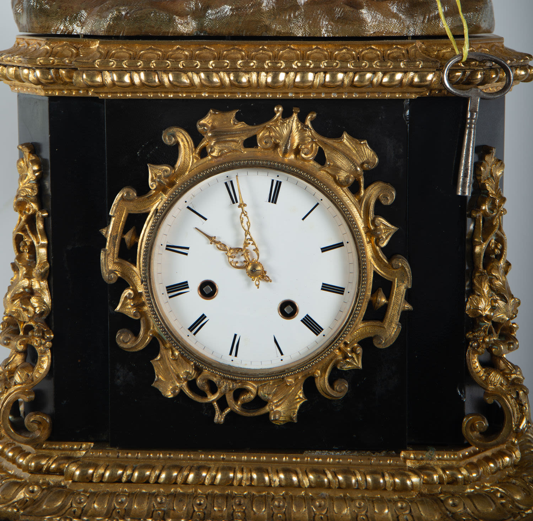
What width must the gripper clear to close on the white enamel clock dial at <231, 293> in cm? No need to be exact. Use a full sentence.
Side to side, the width of the white enamel clock dial at <231, 293> is about 9 cm.

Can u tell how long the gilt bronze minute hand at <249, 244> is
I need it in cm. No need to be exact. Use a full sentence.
The maximum extent of the gilt bronze minute hand at <249, 244> is roughly 5 cm.

